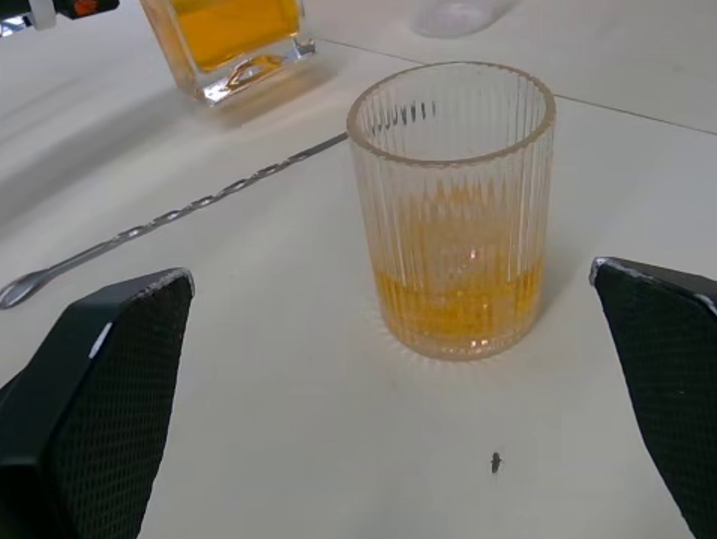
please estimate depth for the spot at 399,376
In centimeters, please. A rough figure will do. 23 centimeters
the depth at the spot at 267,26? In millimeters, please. 377 millimeters
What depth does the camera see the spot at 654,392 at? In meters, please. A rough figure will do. 0.09 meters
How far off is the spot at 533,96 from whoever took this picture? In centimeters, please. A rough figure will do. 20 centimeters
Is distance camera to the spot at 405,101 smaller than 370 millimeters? Yes
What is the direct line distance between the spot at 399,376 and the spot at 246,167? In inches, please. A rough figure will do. 7 inches
